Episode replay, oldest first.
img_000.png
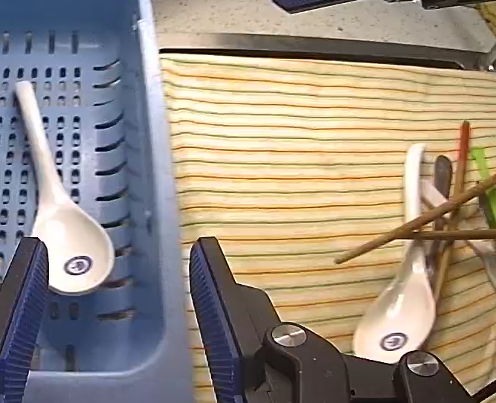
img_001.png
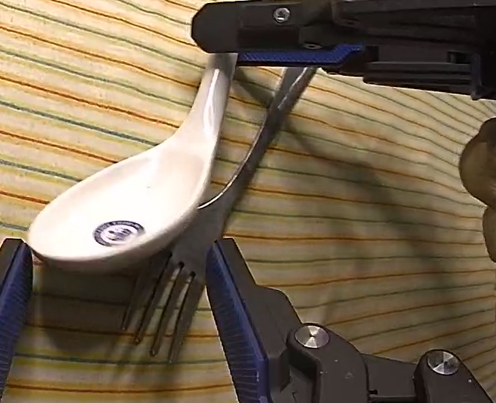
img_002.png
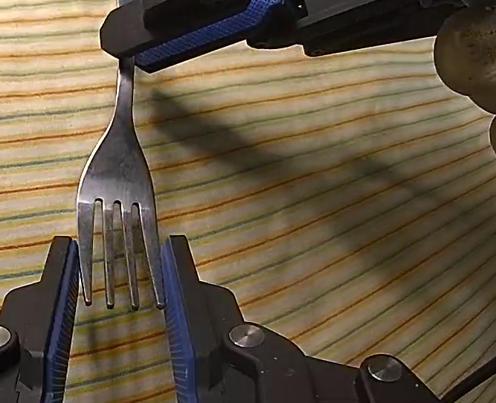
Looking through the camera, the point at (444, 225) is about 21.0 cm away.
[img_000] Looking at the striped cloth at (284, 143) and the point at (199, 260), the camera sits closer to the point at (199, 260).
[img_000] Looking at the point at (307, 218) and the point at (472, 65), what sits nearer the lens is the point at (307, 218).
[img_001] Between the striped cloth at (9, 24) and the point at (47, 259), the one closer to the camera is the point at (47, 259).
